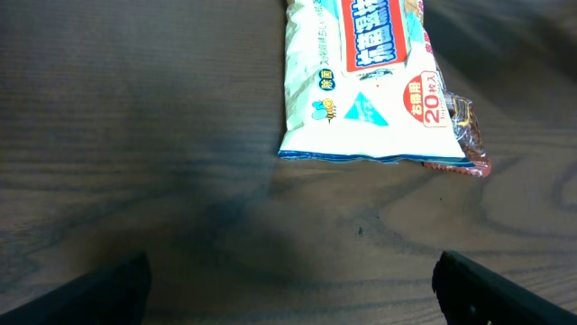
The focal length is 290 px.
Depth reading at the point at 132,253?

It's 5.9 inches away.

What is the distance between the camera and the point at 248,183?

That's 7.2 inches.

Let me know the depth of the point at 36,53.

Roughly 7.0 inches.

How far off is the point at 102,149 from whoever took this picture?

The point at 102,149 sits about 6.6 inches away.

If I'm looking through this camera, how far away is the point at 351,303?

Somewhere near 6.7 inches.

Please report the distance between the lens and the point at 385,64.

Estimated at 7.7 inches.

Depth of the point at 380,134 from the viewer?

Roughly 7.4 inches.

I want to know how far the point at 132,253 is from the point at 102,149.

About 2.5 inches.

